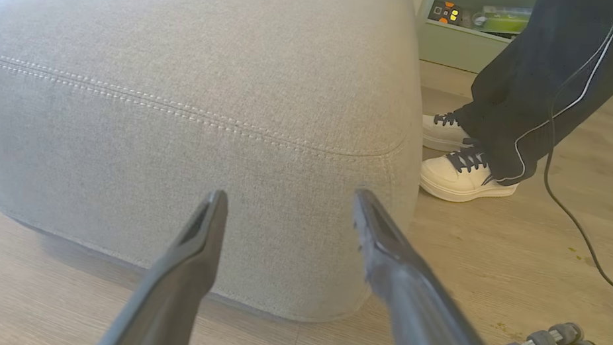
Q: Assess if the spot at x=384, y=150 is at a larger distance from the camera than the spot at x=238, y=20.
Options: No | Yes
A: No
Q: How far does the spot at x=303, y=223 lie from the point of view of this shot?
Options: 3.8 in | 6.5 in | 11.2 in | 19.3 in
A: 11.2 in
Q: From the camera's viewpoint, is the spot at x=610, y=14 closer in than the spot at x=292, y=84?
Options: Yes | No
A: No
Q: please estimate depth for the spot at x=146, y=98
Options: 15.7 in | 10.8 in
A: 10.8 in
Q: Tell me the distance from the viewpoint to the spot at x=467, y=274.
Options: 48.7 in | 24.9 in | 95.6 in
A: 24.9 in
